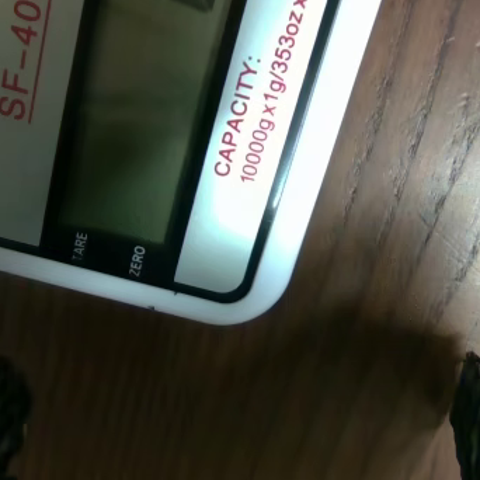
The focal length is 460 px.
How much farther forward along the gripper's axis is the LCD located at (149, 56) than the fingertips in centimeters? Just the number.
0.7

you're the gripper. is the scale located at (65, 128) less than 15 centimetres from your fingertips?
Yes

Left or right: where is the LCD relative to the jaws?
left

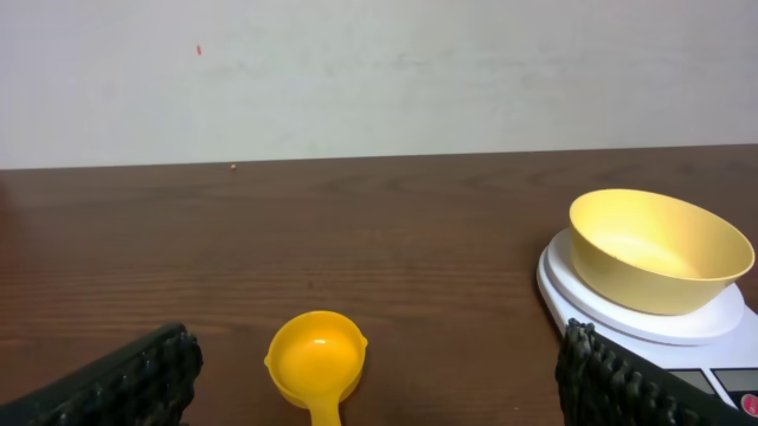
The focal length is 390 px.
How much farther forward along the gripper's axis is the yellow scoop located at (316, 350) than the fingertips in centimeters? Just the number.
13.8

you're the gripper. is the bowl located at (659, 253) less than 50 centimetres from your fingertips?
Yes

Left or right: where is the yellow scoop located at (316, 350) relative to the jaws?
left

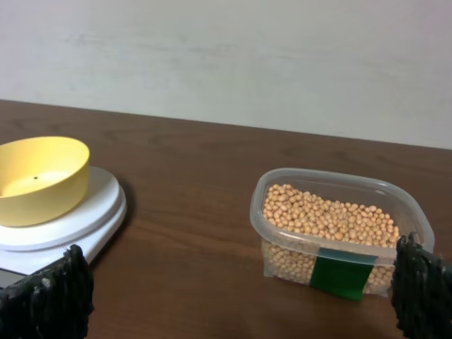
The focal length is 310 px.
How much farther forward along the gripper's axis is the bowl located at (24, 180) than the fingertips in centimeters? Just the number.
22.6

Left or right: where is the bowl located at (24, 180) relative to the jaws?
left

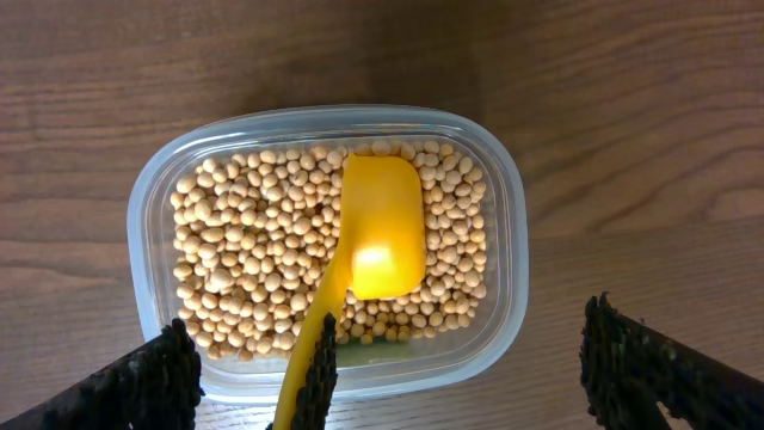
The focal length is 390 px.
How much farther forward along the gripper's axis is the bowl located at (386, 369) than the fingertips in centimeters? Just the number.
5.3

